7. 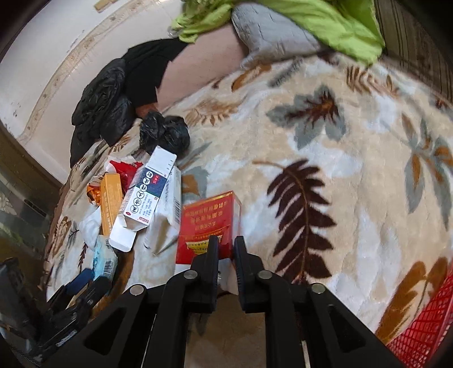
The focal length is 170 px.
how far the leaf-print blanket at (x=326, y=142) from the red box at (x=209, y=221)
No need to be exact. 16 cm
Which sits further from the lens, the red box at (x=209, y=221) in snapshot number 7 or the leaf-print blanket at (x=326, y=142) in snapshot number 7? The leaf-print blanket
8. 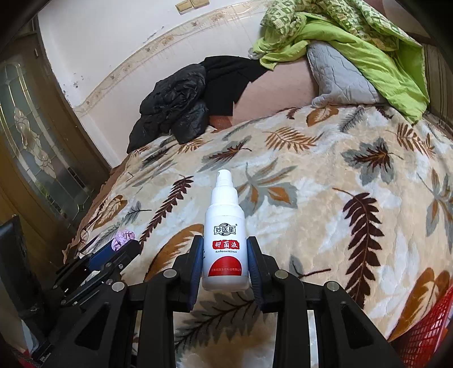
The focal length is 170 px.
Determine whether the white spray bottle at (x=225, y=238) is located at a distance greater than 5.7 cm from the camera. Yes
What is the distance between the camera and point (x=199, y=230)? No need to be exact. 29 cm
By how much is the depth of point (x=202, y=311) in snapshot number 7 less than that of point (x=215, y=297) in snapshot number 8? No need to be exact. 13 cm
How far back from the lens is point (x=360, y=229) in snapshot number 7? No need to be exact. 11 cm
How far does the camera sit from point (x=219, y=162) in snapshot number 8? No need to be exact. 44 cm
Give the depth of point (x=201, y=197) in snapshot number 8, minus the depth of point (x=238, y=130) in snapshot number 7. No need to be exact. 11 cm
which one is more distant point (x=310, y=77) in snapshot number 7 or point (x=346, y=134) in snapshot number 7 Point (x=310, y=77) in snapshot number 7
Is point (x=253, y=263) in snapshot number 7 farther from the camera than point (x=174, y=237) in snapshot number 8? No
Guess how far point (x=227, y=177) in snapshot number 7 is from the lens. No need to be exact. 21 cm
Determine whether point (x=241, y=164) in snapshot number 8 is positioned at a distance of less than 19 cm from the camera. No
